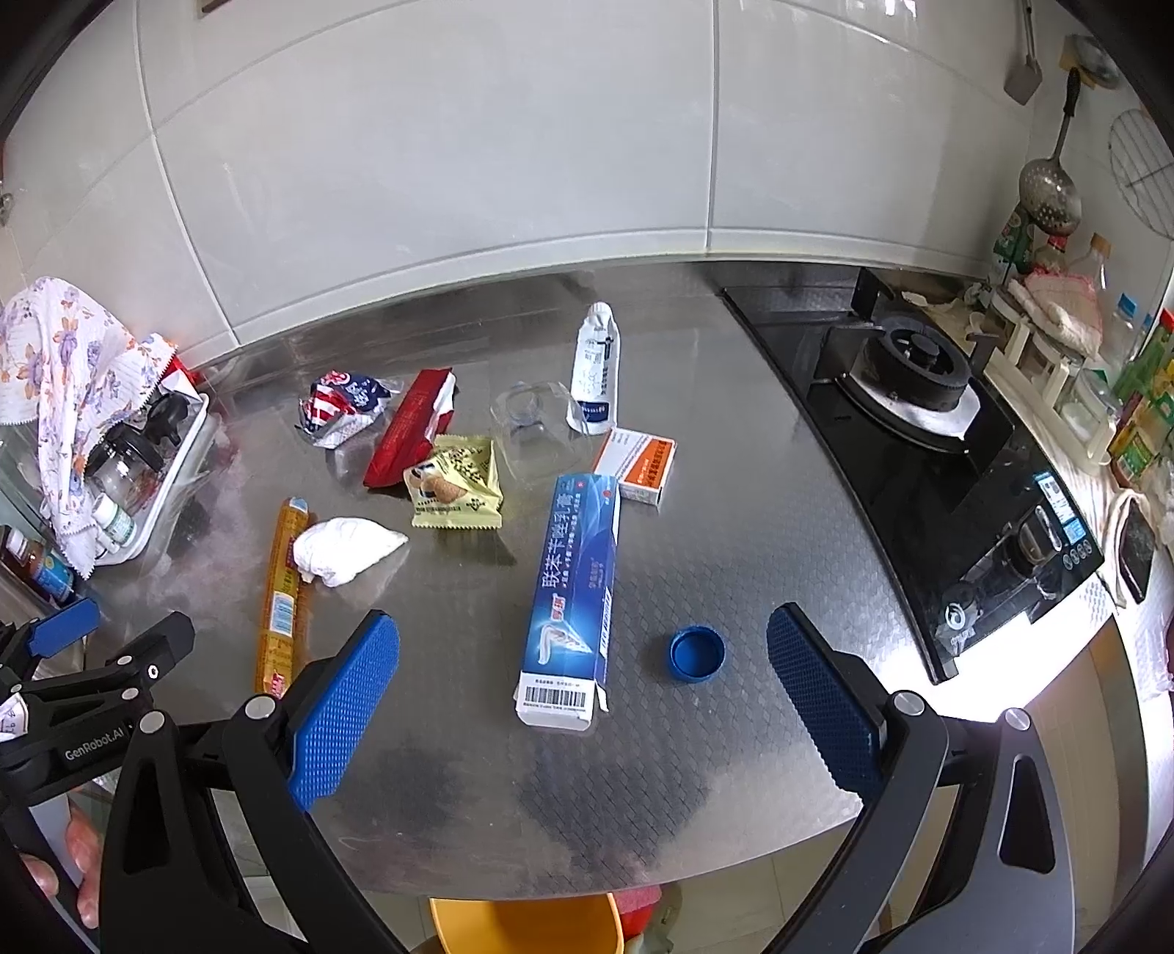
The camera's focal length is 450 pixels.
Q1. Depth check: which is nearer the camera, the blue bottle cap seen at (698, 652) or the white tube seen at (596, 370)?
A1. blue bottle cap

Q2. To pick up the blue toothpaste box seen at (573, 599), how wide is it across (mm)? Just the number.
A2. 44

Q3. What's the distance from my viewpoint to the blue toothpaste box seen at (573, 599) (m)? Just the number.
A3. 0.244

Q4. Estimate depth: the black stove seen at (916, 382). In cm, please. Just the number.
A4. 32.3

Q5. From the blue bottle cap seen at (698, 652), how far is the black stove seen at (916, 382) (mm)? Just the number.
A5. 315

